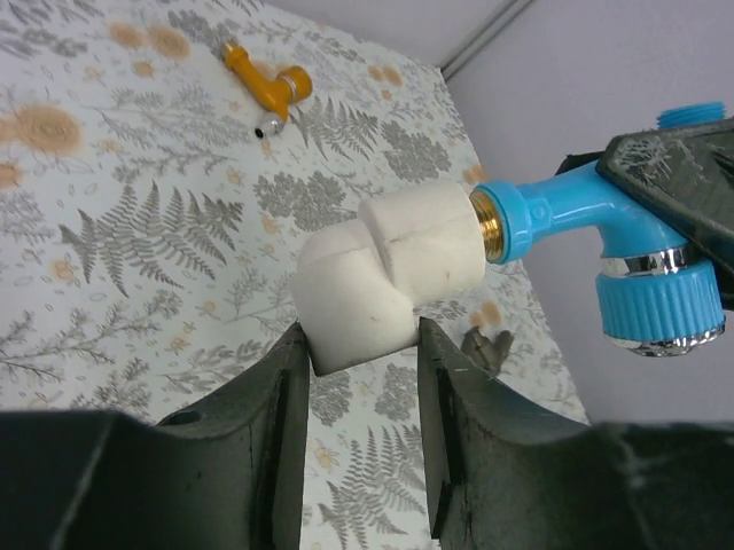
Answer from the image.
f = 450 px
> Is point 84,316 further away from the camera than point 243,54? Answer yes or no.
no
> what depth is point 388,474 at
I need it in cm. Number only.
42.7
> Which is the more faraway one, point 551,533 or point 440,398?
point 440,398
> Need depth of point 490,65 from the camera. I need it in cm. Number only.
80.9
